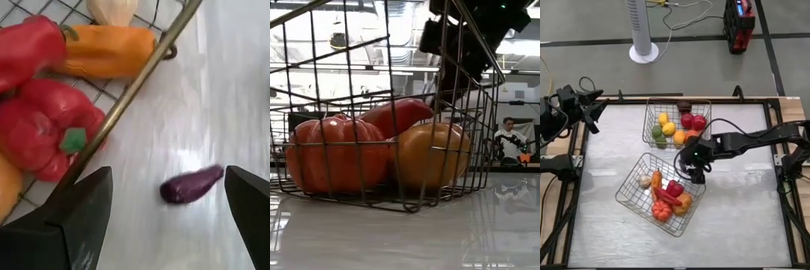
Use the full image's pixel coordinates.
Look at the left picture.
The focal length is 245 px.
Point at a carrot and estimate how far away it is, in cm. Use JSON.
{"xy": [106, 51], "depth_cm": 20.5}
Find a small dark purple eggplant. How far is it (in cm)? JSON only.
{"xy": [190, 186], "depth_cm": 19.5}
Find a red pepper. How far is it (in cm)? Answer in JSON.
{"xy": [46, 128], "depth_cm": 16.4}
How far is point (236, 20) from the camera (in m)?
0.259
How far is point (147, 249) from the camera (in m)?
0.195
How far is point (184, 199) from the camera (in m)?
0.196
